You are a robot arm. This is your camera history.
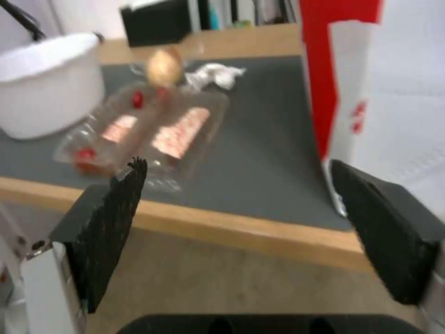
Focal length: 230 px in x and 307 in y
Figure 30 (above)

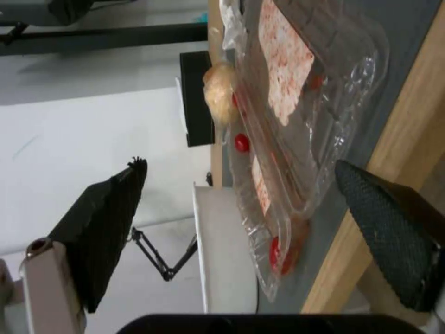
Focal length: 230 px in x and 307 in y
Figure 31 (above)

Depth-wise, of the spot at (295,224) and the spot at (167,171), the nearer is the spot at (295,224).
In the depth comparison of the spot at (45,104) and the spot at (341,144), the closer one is the spot at (341,144).
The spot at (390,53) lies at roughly eleven centimetres from the camera.
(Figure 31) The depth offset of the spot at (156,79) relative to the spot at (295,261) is sixty-six centimetres.
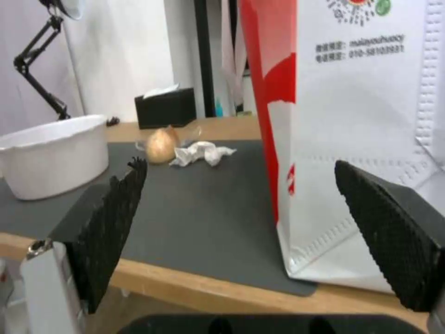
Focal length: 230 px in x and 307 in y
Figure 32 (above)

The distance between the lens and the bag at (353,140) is eighteen centimetres.
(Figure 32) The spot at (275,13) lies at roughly nineteen centimetres from the camera.
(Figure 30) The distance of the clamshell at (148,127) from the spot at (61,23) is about one hundred four centimetres.
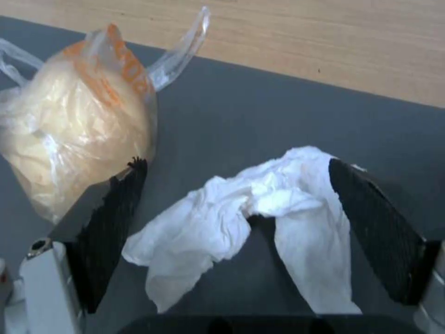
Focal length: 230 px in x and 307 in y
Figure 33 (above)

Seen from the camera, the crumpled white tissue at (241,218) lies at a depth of twelve centimetres.
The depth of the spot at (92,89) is twelve centimetres.
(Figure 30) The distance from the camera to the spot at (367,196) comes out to ten centimetres.
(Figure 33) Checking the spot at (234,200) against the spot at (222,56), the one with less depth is the spot at (234,200).
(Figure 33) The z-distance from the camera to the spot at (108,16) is twenty-eight centimetres.
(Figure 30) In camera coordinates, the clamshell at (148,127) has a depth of thirty-seven centimetres.
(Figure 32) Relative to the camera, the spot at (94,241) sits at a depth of eight centimetres.
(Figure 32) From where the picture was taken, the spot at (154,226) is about thirty-four centimetres away.
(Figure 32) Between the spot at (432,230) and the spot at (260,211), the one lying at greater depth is the spot at (260,211).
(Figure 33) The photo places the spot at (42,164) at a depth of eleven centimetres.
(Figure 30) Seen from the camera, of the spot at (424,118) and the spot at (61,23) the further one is the spot at (61,23).
